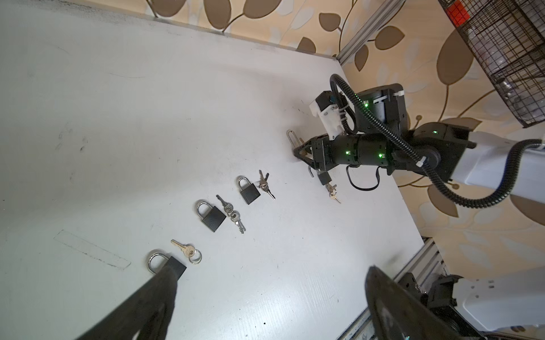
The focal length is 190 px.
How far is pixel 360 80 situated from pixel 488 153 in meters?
0.64

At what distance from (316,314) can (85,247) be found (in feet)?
1.27

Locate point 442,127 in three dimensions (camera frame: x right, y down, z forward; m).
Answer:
(0.245, -0.058, 0.271)

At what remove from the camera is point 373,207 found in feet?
1.83

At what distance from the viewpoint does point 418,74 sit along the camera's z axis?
0.63 metres

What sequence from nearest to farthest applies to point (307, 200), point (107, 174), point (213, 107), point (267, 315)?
point (107, 174) → point (267, 315) → point (213, 107) → point (307, 200)

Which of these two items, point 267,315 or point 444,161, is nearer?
point 444,161

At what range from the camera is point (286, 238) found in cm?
38.8

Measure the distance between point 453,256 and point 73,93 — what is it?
1.04 metres

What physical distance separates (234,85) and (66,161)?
0.33 m

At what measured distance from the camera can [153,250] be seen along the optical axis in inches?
10.97

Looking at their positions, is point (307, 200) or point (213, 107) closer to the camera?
point (213, 107)

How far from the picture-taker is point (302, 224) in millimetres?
418

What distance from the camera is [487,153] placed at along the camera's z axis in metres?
0.24

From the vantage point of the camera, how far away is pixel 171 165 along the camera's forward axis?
331mm

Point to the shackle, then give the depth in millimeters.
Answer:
(291,138), 492 millimeters

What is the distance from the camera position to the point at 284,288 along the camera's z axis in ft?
1.15

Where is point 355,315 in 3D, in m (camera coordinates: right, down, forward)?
(0.179, 0.291, 0.405)
